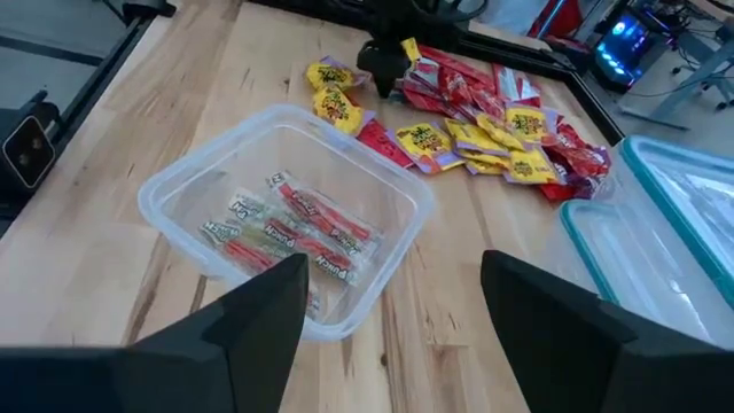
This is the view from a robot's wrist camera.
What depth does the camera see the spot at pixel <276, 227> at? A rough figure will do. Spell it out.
three hundred thirty-three millimetres
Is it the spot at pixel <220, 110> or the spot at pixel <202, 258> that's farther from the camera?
the spot at pixel <220, 110>
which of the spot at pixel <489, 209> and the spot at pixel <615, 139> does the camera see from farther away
the spot at pixel <615, 139>
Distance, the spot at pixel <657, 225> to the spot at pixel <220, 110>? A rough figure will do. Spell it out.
four hundred fifteen millimetres
